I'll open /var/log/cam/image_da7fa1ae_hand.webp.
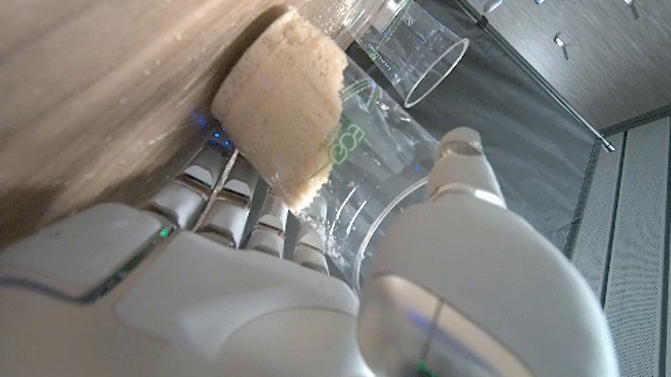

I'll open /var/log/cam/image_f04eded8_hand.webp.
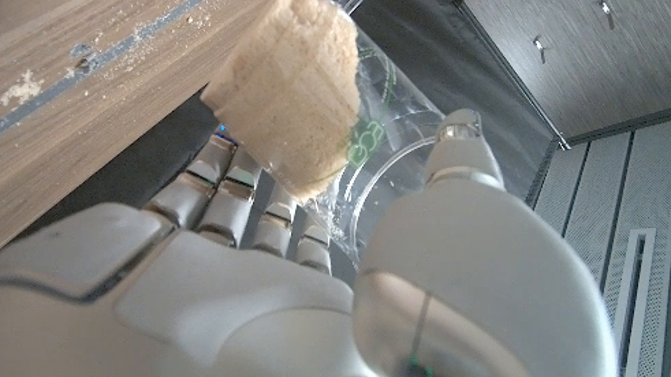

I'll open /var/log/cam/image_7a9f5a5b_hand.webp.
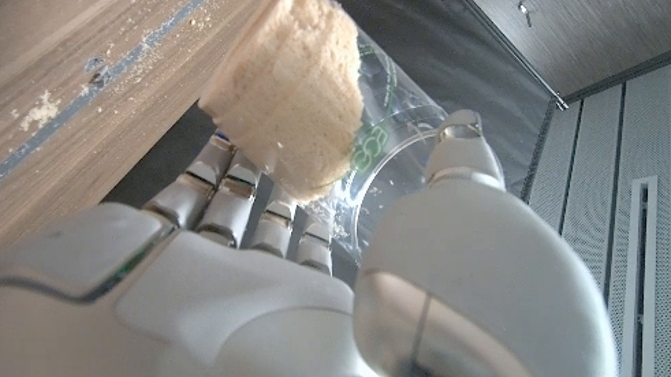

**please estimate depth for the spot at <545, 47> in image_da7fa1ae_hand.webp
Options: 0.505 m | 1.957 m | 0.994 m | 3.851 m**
1.957 m

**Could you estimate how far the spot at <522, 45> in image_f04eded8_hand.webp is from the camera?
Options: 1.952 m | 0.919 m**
1.952 m

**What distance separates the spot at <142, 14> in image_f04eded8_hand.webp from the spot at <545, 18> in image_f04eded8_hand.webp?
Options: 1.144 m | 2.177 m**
2.177 m

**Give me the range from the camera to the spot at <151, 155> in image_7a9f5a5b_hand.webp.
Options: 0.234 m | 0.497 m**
0.497 m

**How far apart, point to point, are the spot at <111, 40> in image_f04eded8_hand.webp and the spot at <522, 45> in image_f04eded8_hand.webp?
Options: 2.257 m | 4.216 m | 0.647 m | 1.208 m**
2.257 m

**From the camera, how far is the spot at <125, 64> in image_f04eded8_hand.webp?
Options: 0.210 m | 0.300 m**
0.300 m

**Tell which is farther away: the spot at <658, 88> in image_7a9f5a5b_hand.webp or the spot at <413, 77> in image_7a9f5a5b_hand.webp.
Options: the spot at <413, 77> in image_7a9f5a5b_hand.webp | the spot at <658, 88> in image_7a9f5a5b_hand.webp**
the spot at <658, 88> in image_7a9f5a5b_hand.webp

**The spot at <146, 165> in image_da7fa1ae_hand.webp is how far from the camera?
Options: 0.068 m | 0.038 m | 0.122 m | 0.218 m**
0.122 m

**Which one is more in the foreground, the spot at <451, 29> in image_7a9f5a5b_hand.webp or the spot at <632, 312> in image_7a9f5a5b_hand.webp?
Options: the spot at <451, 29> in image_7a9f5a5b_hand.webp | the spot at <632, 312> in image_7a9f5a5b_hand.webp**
the spot at <451, 29> in image_7a9f5a5b_hand.webp

